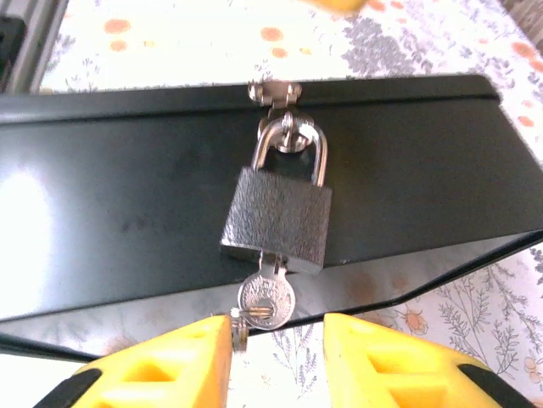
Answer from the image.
Depth reading at the point at (509, 183) (cm)? Number only. Answer: 13.9
Depth reading at the point at (245, 137) (cm)? Number only. Answer: 13.2
Depth reading at the point at (4, 119) (cm)? Number only. Answer: 11.9
Depth reading at the point at (473, 226) (cm)? Number only. Answer: 12.6
Depth reading at the point at (7, 255) (cm)? Number only. Answer: 9.9
Depth reading at the point at (131, 239) (cm)? Number only. Answer: 10.6
